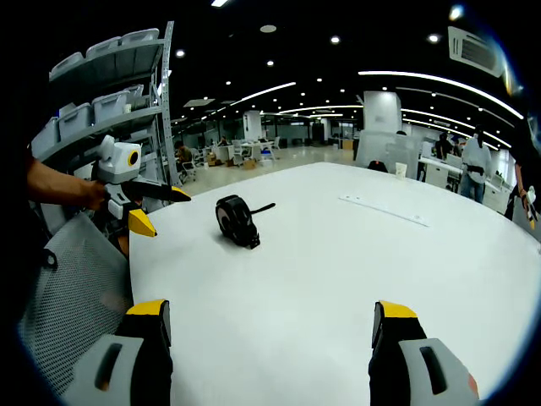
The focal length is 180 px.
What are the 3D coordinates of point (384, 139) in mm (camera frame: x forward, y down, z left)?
(940, -503, -734)

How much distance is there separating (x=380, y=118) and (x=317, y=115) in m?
2.247

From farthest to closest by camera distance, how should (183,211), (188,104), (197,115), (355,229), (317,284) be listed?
(197,115)
(188,104)
(183,211)
(355,229)
(317,284)

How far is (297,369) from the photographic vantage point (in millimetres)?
129

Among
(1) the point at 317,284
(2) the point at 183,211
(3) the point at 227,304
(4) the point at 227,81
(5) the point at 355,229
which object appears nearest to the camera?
(3) the point at 227,304

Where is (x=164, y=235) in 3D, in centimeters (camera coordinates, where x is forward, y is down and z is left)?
(39.5, 5.0, 27.8)

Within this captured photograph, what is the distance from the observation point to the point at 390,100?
301.6 cm

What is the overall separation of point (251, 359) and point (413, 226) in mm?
444

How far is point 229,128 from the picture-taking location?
5.456m

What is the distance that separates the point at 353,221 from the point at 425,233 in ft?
0.643

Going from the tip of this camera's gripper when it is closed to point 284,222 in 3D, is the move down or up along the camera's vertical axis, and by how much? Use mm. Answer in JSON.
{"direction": "up", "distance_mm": 46}

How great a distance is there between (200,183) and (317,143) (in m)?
3.791

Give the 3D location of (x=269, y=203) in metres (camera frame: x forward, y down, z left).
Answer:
(0.523, -0.037, 0.011)

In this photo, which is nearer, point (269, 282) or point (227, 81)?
point (269, 282)

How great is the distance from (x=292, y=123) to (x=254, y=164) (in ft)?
6.992

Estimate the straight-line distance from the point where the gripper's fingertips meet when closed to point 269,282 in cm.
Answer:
12.8

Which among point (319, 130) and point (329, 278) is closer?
point (329, 278)

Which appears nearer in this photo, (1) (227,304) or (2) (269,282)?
(1) (227,304)

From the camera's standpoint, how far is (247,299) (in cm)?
22.3

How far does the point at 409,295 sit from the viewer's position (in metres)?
0.185

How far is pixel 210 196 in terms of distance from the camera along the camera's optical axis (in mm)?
633

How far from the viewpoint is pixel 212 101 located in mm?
4649

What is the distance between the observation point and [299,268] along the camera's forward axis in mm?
272

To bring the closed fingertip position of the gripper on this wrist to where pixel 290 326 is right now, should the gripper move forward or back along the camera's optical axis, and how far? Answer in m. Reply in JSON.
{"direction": "forward", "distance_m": 0.054}

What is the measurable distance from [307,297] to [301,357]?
3.44 inches

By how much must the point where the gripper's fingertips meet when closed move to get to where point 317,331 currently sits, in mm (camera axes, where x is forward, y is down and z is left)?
(44, 70, -47)

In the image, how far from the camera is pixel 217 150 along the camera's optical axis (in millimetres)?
5130
